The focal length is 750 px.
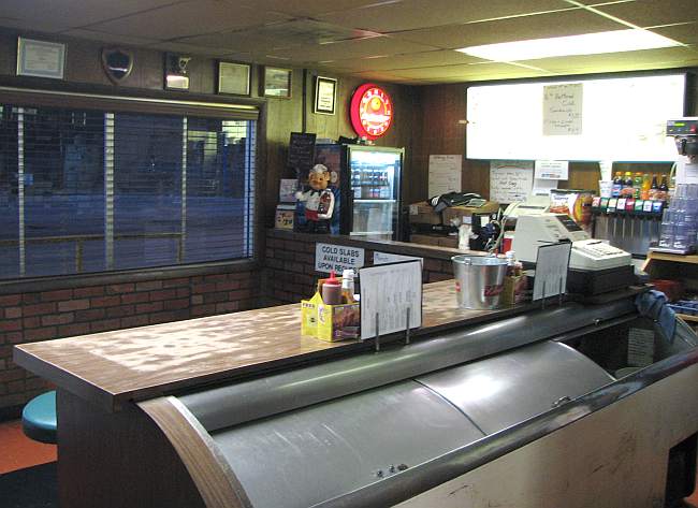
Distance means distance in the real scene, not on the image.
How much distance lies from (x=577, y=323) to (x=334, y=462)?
5.27ft

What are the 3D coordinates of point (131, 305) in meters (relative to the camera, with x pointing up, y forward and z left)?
(-0.37, 5.38, 1.56)

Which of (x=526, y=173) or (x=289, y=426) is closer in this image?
(x=289, y=426)

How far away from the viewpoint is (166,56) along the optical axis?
17.6 feet

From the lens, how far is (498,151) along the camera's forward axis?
6.79m

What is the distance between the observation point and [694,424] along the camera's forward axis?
3.20m

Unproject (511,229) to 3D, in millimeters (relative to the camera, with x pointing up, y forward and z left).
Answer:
(210, 6363, -1385)

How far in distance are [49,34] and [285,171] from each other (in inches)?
87.6

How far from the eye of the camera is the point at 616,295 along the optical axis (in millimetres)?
3367

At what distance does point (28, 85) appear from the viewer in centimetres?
468

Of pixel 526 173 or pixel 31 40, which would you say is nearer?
pixel 31 40

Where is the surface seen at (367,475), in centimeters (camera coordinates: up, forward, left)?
(-56, 190, -5)

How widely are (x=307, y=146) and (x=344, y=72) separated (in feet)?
2.74

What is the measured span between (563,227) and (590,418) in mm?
1290

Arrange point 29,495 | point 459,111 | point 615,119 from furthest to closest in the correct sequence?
point 459,111 → point 615,119 → point 29,495

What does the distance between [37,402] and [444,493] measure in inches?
73.5

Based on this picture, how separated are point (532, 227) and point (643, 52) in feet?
7.30

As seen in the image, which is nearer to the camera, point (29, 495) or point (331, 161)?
point (29, 495)

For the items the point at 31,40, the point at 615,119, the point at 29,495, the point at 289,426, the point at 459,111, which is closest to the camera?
the point at 289,426

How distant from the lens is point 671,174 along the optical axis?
5.64m

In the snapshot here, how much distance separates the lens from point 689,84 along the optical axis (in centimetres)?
561

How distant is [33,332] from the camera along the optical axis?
488cm

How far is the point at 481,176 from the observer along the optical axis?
7055 millimetres
